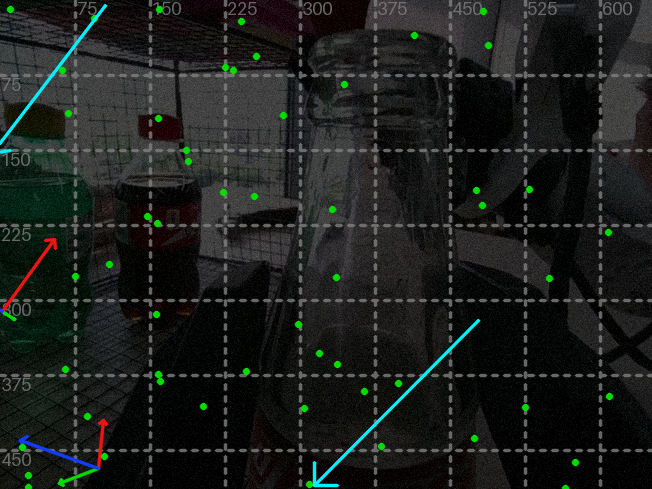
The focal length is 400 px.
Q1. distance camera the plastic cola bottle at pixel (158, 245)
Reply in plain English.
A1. About 29.6 centimetres.

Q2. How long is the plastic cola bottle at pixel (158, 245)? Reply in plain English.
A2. It measures roughly 16.3 centimetres.

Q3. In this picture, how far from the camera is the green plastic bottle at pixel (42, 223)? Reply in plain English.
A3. The green plastic bottle at pixel (42, 223) sits about 24.6 centimetres away.

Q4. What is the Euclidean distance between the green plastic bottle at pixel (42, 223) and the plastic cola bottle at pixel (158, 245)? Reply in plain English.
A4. Estimated: 7.4 centimetres.

